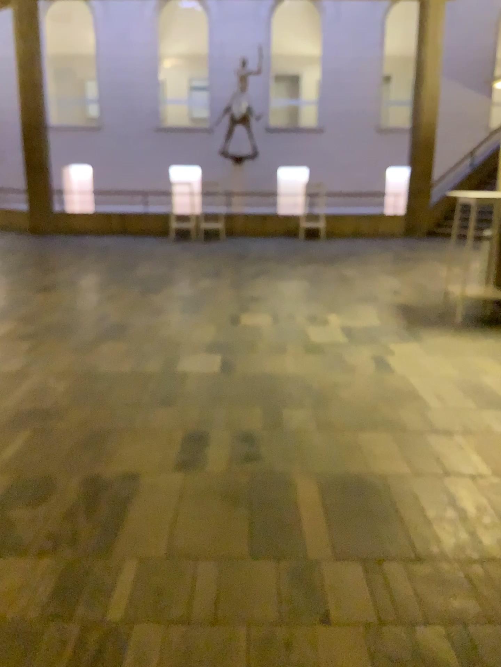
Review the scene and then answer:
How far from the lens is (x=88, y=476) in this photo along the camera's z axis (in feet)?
8.54

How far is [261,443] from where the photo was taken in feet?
9.68

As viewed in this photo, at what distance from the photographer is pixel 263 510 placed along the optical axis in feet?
7.72

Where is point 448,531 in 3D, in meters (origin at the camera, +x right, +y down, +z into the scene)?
(0.78, 0.81, 2.22)

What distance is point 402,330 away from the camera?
499cm

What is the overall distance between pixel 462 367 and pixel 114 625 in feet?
10.3

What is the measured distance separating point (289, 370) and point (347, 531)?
6.16 feet

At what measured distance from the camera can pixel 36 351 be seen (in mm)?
4359

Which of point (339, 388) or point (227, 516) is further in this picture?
point (339, 388)

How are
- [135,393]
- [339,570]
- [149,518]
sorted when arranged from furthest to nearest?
[135,393], [149,518], [339,570]

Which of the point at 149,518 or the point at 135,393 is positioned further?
the point at 135,393

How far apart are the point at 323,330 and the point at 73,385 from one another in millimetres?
2219

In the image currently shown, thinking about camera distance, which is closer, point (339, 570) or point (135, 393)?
point (339, 570)

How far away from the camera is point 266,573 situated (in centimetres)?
198

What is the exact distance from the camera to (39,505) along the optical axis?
2.38m

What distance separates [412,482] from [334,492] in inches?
15.0

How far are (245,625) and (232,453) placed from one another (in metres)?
1.13

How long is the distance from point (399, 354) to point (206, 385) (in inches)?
62.5

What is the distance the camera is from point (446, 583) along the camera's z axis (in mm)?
1939

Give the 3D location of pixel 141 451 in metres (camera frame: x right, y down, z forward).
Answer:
(-0.55, 0.63, 2.85)

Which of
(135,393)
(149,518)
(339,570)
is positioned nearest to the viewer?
(339,570)

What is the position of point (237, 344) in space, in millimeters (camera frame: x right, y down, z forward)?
(-97, 144, 4605)

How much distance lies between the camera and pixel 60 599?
1.85 m
